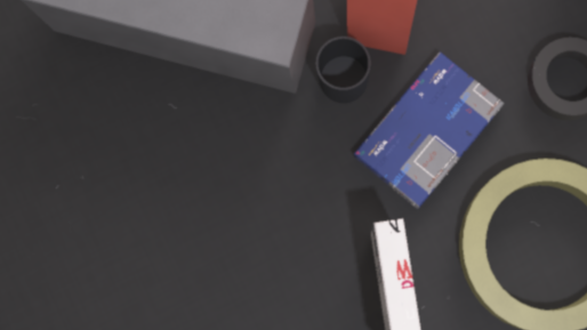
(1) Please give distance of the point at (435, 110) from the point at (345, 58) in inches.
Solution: 3 inches.
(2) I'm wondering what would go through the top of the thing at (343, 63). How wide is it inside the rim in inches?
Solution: 1 inch.
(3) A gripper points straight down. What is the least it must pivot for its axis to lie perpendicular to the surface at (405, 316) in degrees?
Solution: 0 degrees.
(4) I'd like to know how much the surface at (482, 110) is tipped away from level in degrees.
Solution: 0 degrees.
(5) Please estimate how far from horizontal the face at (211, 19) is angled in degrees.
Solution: 0 degrees.
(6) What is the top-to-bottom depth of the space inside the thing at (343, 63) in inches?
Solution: 2 inches.
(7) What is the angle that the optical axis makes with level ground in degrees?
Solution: 82 degrees.
